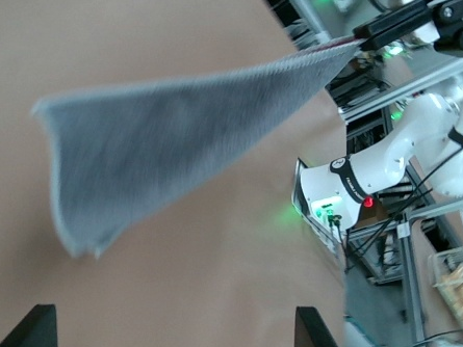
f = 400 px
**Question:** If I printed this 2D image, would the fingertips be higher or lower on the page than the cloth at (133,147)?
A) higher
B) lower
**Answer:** B

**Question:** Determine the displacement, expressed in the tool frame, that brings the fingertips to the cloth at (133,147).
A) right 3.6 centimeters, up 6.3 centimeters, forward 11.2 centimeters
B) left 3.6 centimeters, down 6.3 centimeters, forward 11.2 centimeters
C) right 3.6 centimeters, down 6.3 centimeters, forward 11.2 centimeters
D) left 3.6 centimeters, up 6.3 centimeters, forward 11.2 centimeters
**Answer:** D

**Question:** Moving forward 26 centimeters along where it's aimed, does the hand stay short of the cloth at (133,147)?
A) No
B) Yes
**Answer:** A

